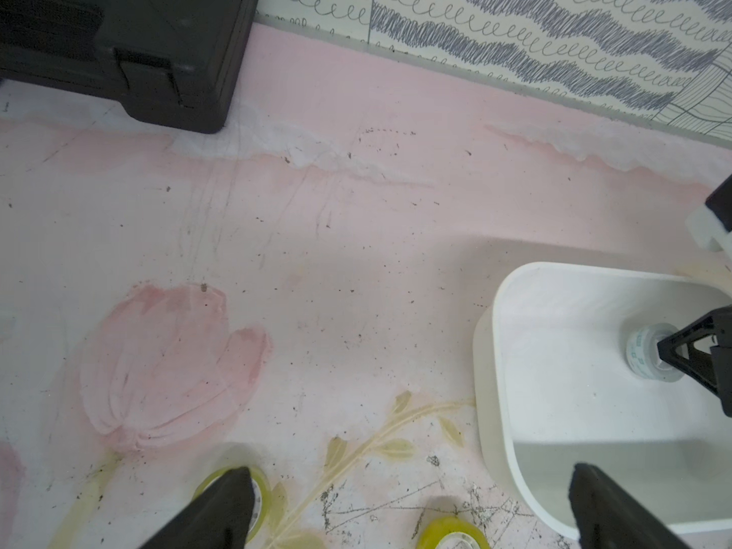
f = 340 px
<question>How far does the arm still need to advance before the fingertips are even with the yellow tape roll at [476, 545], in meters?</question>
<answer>Approx. 0.065 m.</answer>
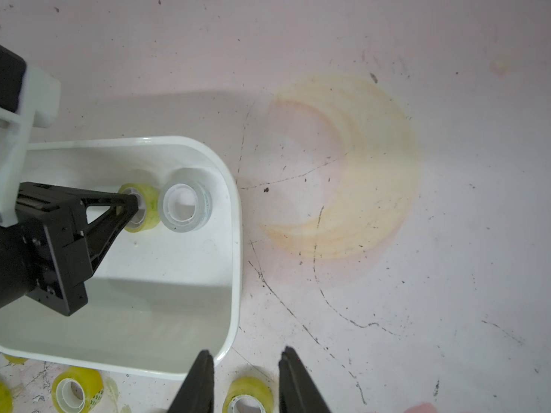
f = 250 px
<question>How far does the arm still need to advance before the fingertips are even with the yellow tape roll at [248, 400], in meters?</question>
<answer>Approx. 0.081 m.</answer>
